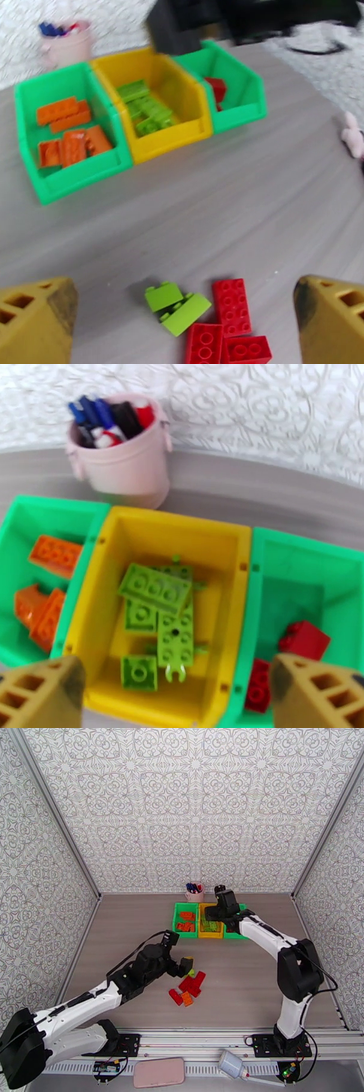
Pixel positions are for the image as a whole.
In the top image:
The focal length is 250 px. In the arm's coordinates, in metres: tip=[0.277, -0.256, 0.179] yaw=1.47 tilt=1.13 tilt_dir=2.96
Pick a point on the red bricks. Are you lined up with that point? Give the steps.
Red bricks: at (230, 311)
Where the gripper would land if lowered straight down: (152, 319)
Error right in the image ≈ 0.077 m
Error up in the image ≈ 0.006 m
Image right, in the arm's axes = (cos(yaw), sin(yaw)) = (cos(1.47), sin(1.47)) = (0.101, 0.995)
Image up, in the arm's axes = (-sin(yaw), cos(yaw)) = (-0.995, 0.101)
Move = error right * image right + error up * image up = 0.077 * (0.101, 0.995) + 0.006 * (-0.995, 0.101) = (0.002, 0.077) m
New position = tip + move = (0.277, -0.256) + (0.002, 0.077) = (0.279, -0.179) m
Length of the move = sqrt(0.002^2 + 0.077^2) = 0.077 m
Lined up (within 0.02 m)? 0.077 >= 0.02, so no
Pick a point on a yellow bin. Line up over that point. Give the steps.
Yellow bin: at (169, 140)
Where the gripper would land if lowered straight down: (152, 319)
Error right in the image ≈ 0.007 m
Error up in the image ≈ 0.206 m
Image right, in the arm's axes = (cos(yaw), sin(yaw)) = (cos(1.47), sin(1.47)) = (0.101, 0.995)
Image up, in the arm's axes = (-sin(yaw), cos(yaw)) = (-0.995, 0.101)
Move = error right * image right + error up * image up = 0.007 * (0.101, 0.995) + 0.206 * (-0.995, 0.101) = (-0.204, 0.028) m
New position = tip + move = (0.277, -0.256) + (-0.204, 0.028) = (0.073, -0.228) m
Length of the move = sqrt((-0.204)^2 + 0.028^2) = 0.206 m
Lined up already (within 0.02 m)? 0.206 >= 0.02, so no
